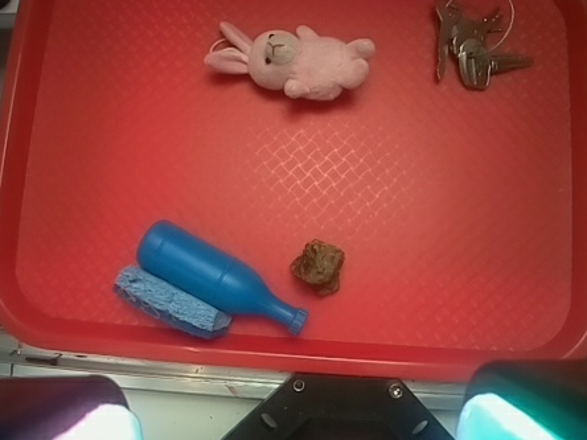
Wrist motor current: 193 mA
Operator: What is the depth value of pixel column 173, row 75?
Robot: 308 mm
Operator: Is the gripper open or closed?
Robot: It is open.
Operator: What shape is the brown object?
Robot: It is an irregular, rough lump.
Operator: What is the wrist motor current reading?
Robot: The wrist motor current is 193 mA.
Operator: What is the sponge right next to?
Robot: The blue bottle
